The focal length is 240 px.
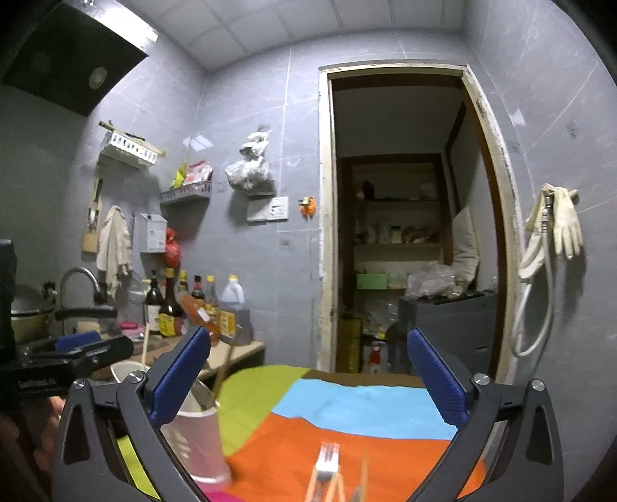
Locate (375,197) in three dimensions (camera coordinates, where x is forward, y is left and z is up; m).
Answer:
(2.053, -0.627, 0.550)

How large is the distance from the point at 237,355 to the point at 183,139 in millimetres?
1118

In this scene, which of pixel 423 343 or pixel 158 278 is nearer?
pixel 423 343

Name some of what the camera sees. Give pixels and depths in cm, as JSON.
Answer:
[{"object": "steel fork", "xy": [327, 461], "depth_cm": 23.2}]

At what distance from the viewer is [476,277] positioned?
127.7 cm

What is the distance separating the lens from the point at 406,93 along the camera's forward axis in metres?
1.14

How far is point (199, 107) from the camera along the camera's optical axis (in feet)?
3.62

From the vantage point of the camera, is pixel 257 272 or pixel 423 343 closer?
pixel 423 343

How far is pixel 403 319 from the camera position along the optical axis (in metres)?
1.29

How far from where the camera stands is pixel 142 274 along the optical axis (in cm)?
85.9

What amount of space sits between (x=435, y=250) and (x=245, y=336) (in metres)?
1.73

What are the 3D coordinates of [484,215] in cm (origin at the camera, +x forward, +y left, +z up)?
(111.2, -106.9, 25.4)

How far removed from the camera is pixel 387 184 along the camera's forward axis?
2034 mm

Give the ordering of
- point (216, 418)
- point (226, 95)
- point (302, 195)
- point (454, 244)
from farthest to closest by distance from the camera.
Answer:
point (454, 244) > point (226, 95) > point (302, 195) > point (216, 418)

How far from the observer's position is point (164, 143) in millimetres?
932

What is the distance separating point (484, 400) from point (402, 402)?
0.42 metres

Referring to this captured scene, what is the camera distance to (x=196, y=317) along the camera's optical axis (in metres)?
0.75

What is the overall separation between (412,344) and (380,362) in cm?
172.5
